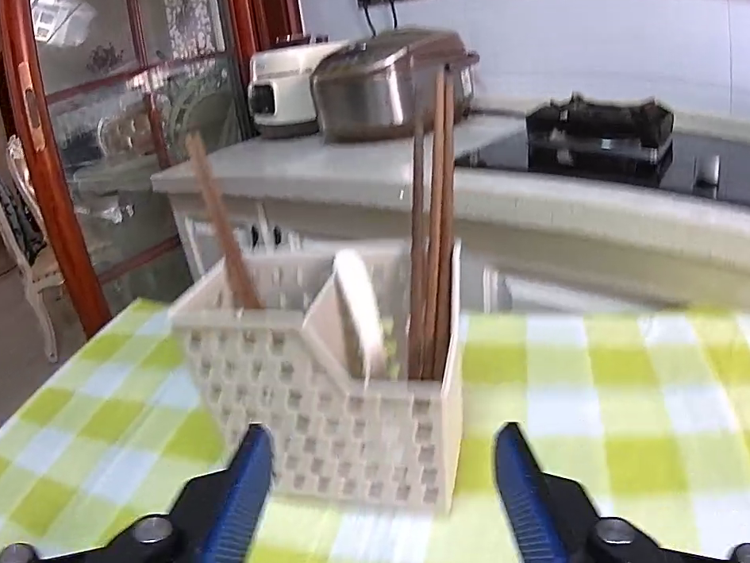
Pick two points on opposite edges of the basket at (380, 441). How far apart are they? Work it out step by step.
Actual size ≈ 15.4 cm
Edges: (315, 249), (317, 497)
Apparent size = √((317 − 315)² + (497 − 249)²) = 248 px
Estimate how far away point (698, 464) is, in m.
0.276
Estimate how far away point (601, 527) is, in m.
0.075
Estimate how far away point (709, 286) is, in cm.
42.8
